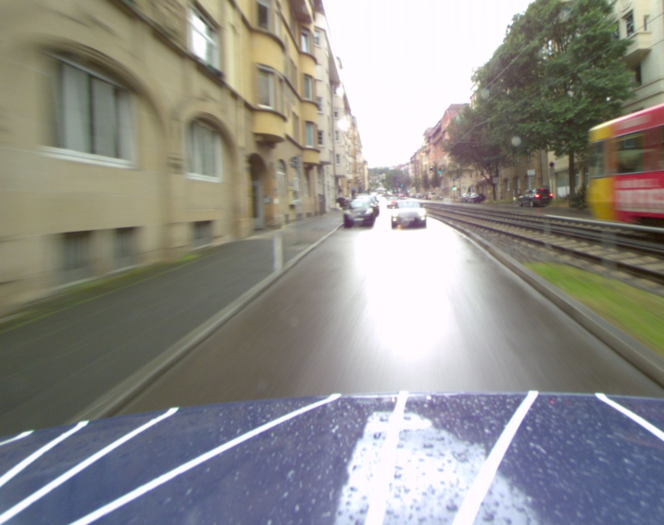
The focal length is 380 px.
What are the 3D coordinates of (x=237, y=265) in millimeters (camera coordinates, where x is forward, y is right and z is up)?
(9879, -2104, 11)

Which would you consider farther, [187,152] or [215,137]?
[215,137]

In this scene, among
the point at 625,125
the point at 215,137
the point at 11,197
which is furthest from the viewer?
the point at 215,137

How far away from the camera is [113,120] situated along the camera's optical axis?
8086 mm

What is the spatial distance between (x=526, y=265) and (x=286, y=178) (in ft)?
51.3

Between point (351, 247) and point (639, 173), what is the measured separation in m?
8.61

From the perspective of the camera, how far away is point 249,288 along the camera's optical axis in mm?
7553

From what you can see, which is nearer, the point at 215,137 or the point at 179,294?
the point at 179,294

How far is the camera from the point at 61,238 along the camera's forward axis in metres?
6.74

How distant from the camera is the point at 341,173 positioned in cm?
4431

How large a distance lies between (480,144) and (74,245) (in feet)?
136

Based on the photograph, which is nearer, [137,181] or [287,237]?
[137,181]

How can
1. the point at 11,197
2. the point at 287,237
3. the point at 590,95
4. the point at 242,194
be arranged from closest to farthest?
the point at 11,197 → the point at 242,194 → the point at 287,237 → the point at 590,95

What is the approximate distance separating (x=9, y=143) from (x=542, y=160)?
43729mm

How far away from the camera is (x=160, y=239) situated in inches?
367

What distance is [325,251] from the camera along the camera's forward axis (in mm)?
12202

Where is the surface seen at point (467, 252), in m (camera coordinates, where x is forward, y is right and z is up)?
(9.91, 3.70, 0.25)

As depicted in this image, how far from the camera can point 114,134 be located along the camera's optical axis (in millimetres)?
8239

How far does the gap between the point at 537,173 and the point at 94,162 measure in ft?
138

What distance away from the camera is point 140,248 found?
8678 millimetres

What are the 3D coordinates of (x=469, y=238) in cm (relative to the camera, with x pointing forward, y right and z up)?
(1256, 478, 81)

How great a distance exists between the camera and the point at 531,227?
45.1 feet

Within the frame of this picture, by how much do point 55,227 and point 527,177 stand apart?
153 ft
